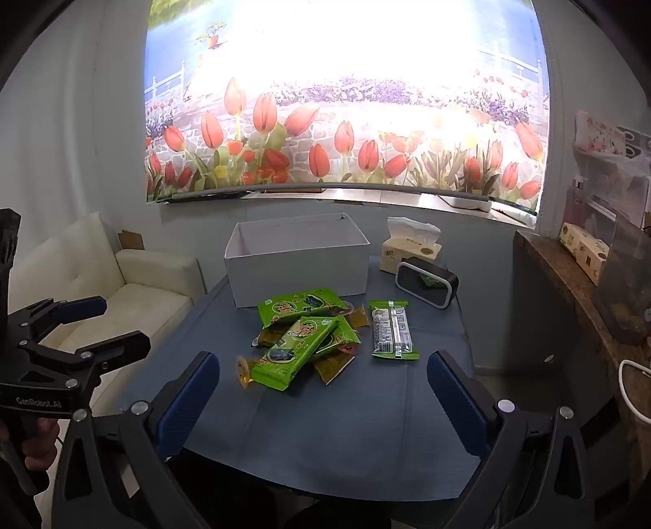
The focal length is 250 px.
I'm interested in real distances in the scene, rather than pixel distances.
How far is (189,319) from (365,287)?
388 mm

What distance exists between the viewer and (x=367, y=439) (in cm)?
27.3

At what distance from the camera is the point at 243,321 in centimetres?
47.5

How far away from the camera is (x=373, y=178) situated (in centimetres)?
67.3

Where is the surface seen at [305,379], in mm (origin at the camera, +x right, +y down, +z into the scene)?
(-24, 149, 360)

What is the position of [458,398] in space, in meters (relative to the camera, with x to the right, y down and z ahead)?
(0.052, 0.044, 0.076)

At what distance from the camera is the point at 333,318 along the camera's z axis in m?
0.381

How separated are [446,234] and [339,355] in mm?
547

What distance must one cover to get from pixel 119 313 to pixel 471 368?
1282 mm

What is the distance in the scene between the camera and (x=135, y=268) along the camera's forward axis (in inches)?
41.18

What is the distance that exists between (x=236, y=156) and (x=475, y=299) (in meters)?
0.949

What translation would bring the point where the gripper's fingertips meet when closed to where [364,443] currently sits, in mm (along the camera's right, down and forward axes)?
(54, 170, 139)

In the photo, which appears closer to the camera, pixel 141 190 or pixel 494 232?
pixel 494 232

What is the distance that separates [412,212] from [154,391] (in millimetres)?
775

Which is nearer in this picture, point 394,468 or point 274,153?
point 394,468

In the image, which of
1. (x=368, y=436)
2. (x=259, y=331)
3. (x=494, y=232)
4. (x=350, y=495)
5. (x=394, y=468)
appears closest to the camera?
(x=350, y=495)

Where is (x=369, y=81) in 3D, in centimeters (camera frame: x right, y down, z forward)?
(13.1, -54.3, 51.0)

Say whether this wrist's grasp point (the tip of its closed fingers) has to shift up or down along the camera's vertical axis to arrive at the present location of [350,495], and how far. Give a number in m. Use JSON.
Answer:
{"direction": "down", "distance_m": 0.210}

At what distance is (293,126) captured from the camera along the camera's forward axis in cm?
62.1

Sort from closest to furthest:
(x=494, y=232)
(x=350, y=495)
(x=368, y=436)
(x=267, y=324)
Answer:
(x=350, y=495)
(x=368, y=436)
(x=267, y=324)
(x=494, y=232)

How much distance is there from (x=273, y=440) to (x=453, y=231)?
0.722m

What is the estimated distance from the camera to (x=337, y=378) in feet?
1.181

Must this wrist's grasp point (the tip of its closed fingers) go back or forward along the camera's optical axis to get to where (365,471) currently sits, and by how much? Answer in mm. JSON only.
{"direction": "forward", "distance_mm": 104}

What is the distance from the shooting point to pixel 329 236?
67.3 centimetres

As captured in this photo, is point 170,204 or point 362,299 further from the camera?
point 170,204

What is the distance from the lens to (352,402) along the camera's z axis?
0.323 meters

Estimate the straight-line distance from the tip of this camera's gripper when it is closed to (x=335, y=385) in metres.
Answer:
0.251
